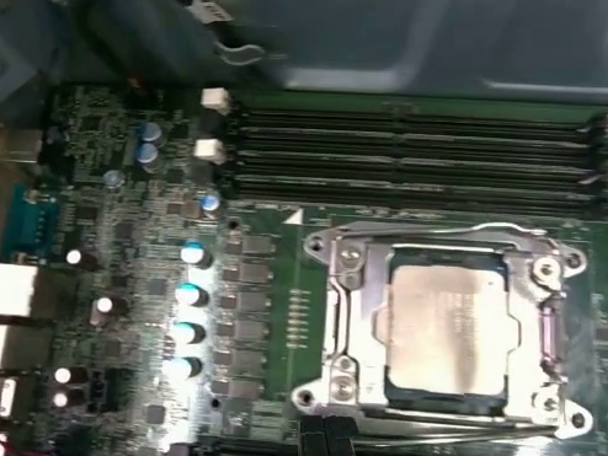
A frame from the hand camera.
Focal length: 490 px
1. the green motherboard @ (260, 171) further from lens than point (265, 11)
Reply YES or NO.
YES.
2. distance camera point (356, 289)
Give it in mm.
176 mm.
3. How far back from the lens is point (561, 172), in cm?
18.7 cm.
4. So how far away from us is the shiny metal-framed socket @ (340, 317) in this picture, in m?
0.175 m.
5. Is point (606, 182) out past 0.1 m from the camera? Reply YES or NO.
YES.
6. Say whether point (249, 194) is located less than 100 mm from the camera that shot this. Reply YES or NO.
NO.
